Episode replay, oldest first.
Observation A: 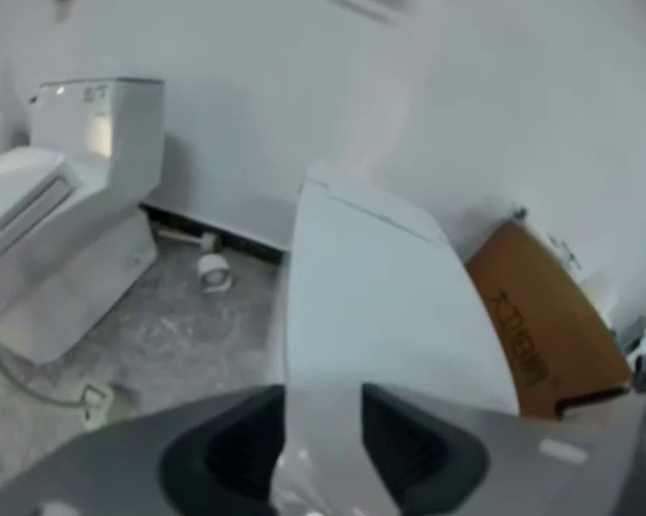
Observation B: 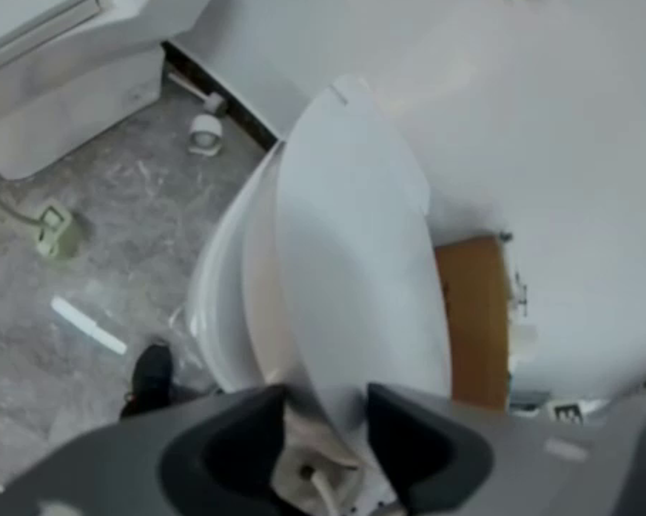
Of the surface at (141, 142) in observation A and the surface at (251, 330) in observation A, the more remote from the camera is the surface at (251, 330) in observation A.
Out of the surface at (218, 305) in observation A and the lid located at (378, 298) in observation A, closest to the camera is the lid located at (378, 298) in observation A.
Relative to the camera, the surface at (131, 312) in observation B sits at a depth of 44.0cm.
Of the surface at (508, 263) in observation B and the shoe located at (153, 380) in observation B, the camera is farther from the surface at (508, 263) in observation B.
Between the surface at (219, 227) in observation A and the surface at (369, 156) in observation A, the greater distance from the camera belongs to the surface at (219, 227) in observation A.
